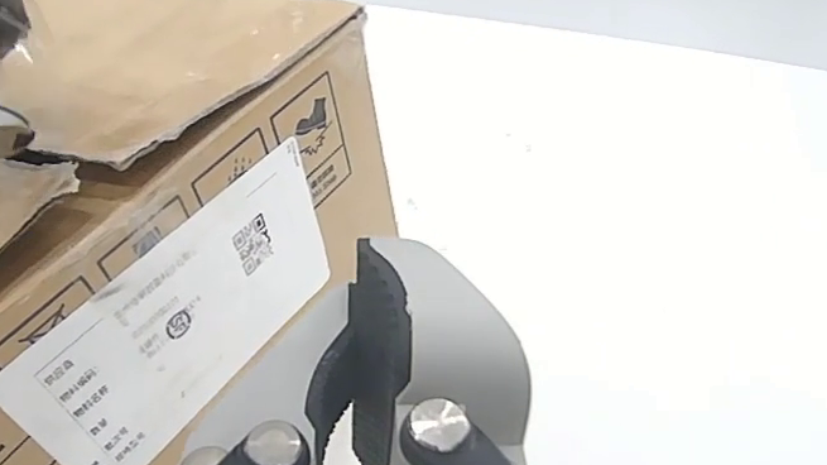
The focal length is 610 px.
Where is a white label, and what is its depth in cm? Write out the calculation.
Location: (114, 386)
Edges: (43, 448), (308, 187)
Span in the image = √((308 - 43)² + (448 - 187)²) = 372 px
Actual span ≈ 12.6 cm
Depth = focal length × actual span / span in the image = 610 × 12.6 / 372 = 20.7 cm
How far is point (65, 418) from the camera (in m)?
0.185
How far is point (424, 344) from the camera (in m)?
0.096
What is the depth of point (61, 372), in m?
0.178
